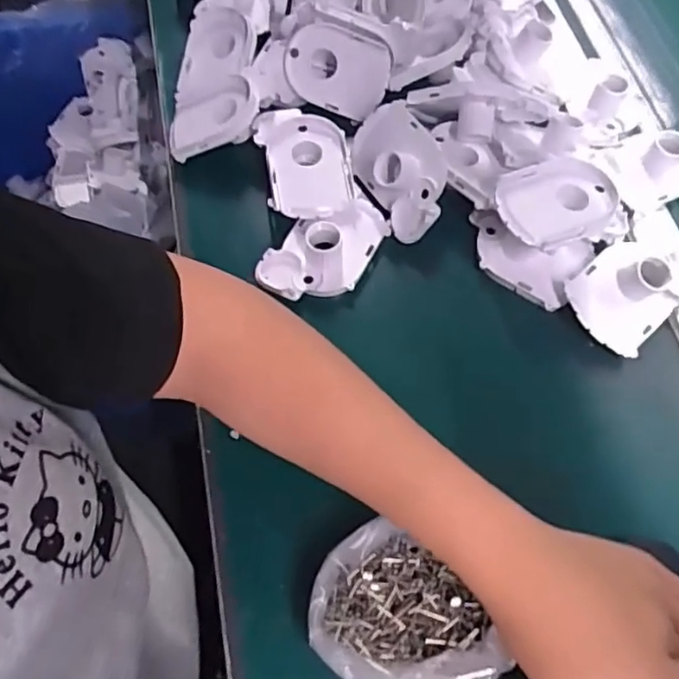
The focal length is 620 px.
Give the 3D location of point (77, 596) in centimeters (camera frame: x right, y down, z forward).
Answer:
(-12.3, 12.0, 29.3)

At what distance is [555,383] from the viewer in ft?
1.442

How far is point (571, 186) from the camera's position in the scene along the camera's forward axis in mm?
453

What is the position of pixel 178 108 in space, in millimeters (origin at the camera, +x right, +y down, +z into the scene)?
(-137, -197, 524)

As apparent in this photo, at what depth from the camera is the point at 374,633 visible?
13.55 inches

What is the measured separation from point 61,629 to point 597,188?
0.431m

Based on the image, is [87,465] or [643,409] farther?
[643,409]

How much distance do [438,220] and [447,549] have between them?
9.90 inches

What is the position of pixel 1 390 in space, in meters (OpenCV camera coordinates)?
(-0.149, 0.023, 0.274)

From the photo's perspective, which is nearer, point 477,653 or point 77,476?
point 77,476

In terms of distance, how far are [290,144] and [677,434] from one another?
1.160 feet

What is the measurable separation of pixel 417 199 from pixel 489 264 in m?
0.074

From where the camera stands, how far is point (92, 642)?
30.3cm

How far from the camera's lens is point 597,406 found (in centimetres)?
43.2

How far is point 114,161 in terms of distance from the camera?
0.779 metres

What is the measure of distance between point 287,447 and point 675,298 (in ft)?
1.011

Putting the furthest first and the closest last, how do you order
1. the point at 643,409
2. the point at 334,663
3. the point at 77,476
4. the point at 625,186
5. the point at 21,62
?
the point at 21,62, the point at 625,186, the point at 643,409, the point at 334,663, the point at 77,476

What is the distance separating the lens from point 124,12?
75.1cm

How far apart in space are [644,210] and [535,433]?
0.214 m

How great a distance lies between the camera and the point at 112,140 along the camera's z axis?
2.492 ft

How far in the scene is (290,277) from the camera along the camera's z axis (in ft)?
1.513

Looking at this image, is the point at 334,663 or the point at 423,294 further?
the point at 423,294

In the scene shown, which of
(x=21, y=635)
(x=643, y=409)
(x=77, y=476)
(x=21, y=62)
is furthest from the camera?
(x=21, y=62)
